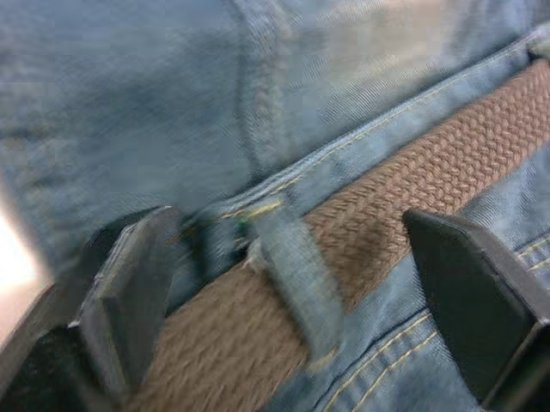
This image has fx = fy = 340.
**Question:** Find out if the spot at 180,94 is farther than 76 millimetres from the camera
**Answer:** Yes.

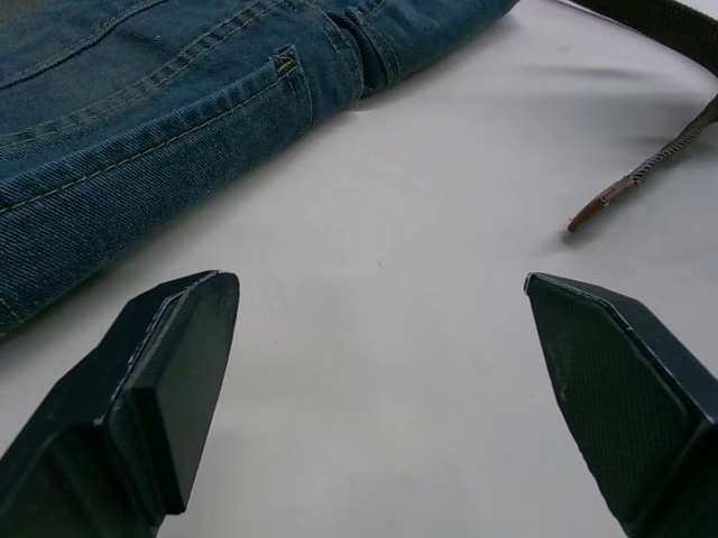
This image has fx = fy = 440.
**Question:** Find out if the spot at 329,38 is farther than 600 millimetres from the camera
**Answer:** No.

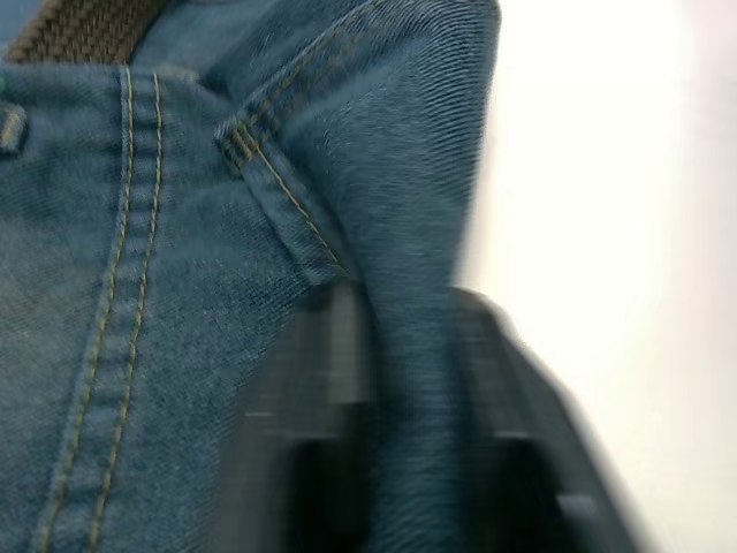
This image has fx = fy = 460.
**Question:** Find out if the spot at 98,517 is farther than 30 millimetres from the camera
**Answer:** Yes.

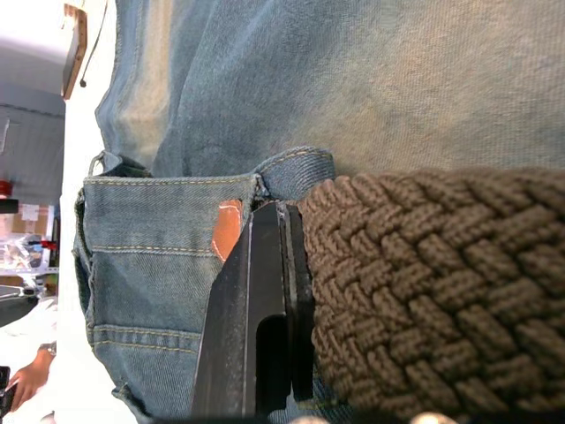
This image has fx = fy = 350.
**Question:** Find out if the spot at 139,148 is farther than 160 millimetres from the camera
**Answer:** Yes.

